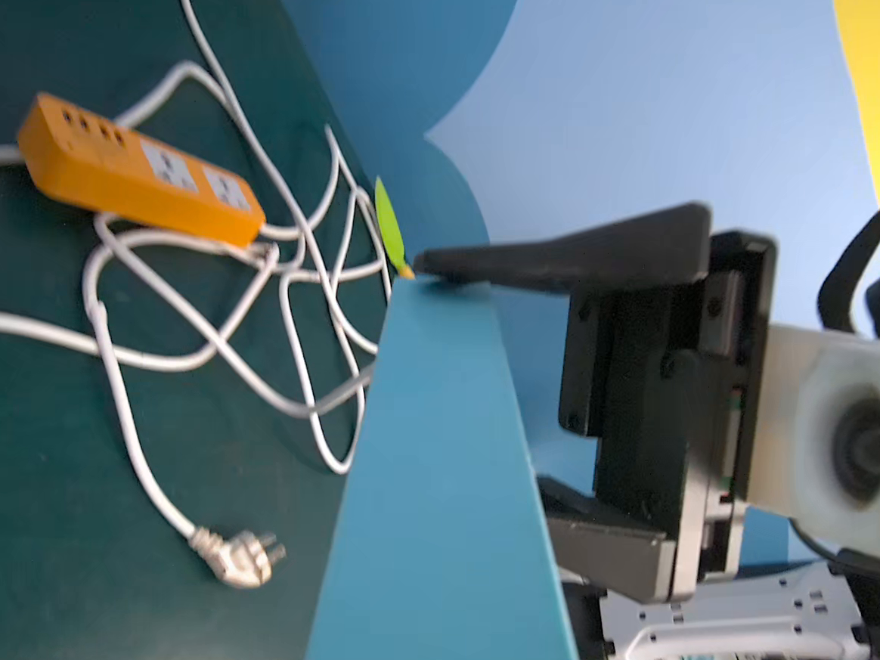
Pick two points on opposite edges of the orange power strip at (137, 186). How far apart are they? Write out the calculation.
Real size ≈ 5.6 cm
Endpoints: (124, 217), (157, 141)
Apparent size = sqrt((157 - 124)^2 + (217 - 141)^2) = 83 px
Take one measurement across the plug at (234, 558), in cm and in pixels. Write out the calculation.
Real size ≈ 5.4 cm
Endpoints: (200, 555), (277, 562)
Apparent size = sqrt((277 - 200)^2 + (562 - 555)^2) = 77 px
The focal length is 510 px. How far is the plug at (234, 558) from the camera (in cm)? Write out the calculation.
Depth = focal length * real size / apparent size = 510 * 5.4 / 77 = 35.8 cm
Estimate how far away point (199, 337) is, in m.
0.375
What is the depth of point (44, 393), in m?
0.284
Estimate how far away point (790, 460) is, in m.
0.141
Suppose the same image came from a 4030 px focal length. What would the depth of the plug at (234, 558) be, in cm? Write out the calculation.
Depth = focal length * real size / apparent size = 4030 * 5.4 / 77 = 282.6 cm
